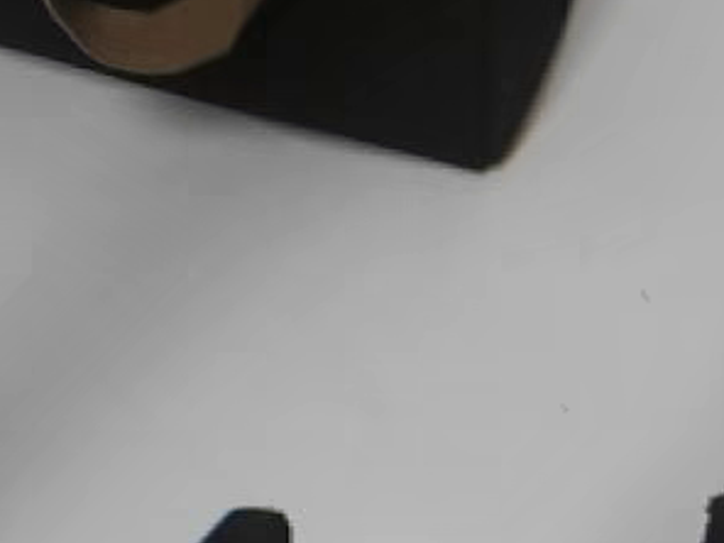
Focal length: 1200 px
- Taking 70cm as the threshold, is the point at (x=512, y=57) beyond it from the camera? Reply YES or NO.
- NO
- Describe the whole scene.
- A pale, mostly bare surface fills the view, with a couple of tiny marks on the right. A large black object with a brown, rounded patch is cut off by the top edge. Small dark tips, probably the gripper's fingers, poke in along the bottom and at the lower right.
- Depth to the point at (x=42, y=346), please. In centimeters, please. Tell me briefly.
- Roughly 47.5cm from the viewpoint.
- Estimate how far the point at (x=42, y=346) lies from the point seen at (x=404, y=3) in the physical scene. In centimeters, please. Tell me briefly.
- Somewhere around 19.6cm.
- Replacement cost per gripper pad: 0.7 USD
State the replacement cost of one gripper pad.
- One gripper pad costs 0.7 USD to replace.
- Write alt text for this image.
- A dark object with a brown patch lies partly in view on a plain, pale grey surface.
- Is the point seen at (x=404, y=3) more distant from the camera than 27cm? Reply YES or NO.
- YES
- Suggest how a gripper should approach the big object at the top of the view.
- Slowly, gripping it by an edge.
